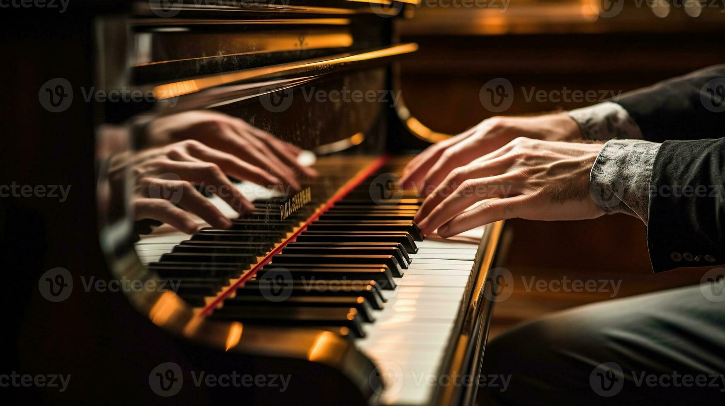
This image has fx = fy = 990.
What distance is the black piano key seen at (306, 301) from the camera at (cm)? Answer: ~66.2 cm
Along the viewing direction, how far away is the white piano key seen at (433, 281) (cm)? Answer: ~73.9 cm
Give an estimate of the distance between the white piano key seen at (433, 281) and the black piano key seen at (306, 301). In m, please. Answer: ~0.118 m
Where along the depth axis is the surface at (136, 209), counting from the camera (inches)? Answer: ~24.1 in
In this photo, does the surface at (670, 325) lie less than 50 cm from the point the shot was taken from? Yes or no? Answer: no
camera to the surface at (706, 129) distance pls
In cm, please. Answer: ~103.9 cm
